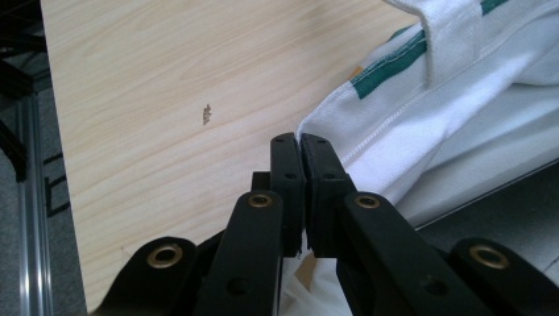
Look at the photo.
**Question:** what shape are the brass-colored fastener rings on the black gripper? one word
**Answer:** round

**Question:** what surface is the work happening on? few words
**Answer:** light wood-grain tabletop

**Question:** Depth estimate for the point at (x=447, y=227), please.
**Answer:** 15.3 centimetres

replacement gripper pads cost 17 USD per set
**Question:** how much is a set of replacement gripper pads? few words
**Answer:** 17 USD

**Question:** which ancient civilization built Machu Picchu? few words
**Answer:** the Inca

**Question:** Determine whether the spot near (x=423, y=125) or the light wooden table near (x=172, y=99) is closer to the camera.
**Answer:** the spot near (x=423, y=125)

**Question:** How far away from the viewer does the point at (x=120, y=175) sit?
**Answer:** 19.9 centimetres

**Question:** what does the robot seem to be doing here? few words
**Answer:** gripping or handling white fabric

